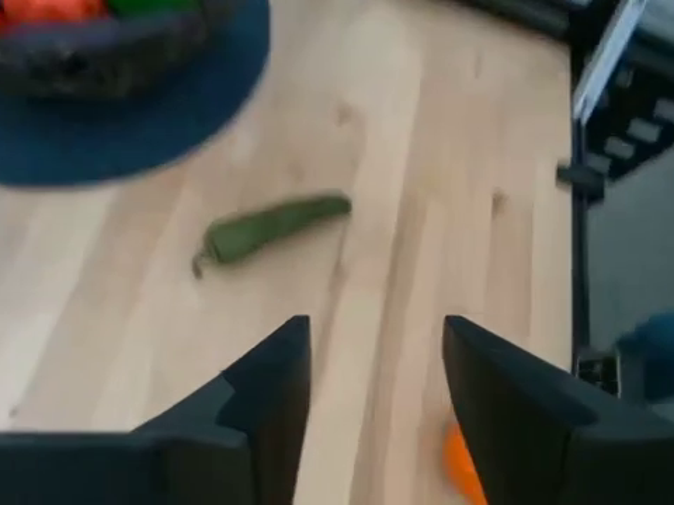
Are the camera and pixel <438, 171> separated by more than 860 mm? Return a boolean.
False
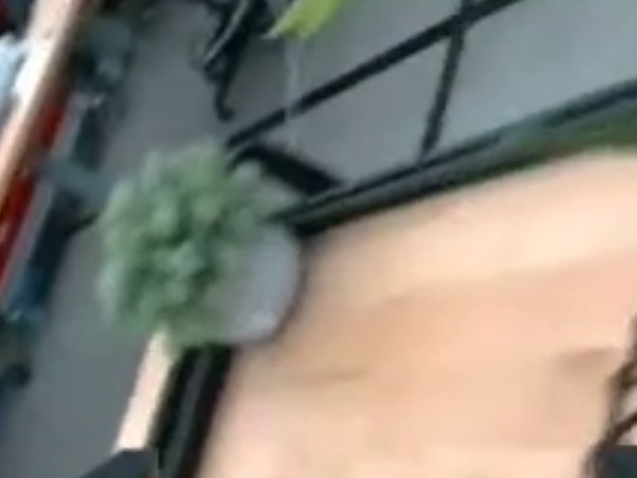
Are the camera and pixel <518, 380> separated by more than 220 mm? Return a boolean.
True
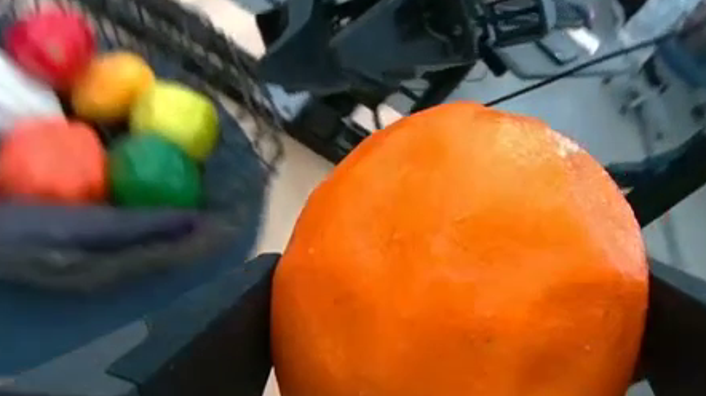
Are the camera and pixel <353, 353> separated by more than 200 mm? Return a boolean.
False
